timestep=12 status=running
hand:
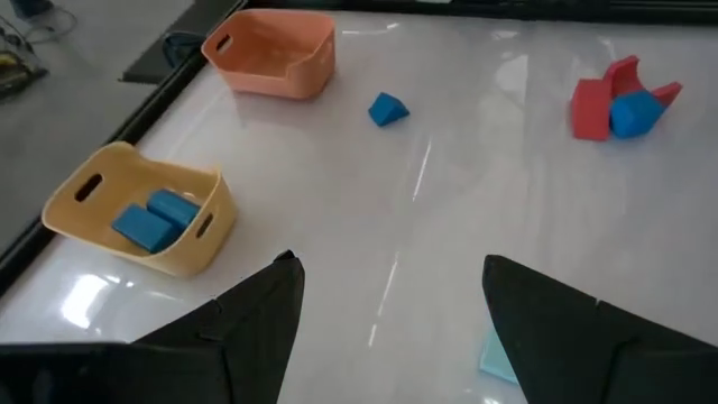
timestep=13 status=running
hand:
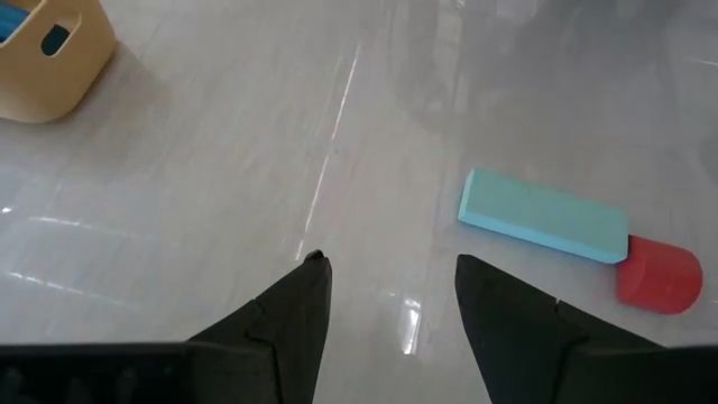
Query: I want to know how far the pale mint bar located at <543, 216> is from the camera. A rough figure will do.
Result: 20 centimeters.
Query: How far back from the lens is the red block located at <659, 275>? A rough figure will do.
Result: 19 centimeters.
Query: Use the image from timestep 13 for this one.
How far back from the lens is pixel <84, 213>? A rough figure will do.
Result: 20 centimeters.
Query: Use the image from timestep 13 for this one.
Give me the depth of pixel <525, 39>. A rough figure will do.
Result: 27 centimeters.
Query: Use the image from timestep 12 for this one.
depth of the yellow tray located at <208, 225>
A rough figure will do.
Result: 32 centimeters.
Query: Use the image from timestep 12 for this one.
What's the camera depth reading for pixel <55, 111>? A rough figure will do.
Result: 197 centimeters.
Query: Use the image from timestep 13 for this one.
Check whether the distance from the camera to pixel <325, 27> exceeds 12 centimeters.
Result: Yes.
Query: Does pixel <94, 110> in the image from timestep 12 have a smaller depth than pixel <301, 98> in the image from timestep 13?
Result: No.
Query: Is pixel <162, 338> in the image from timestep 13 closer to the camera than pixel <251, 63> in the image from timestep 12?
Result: Yes.
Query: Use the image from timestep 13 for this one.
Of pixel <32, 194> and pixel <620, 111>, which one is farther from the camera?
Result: Pixel <620, 111>.
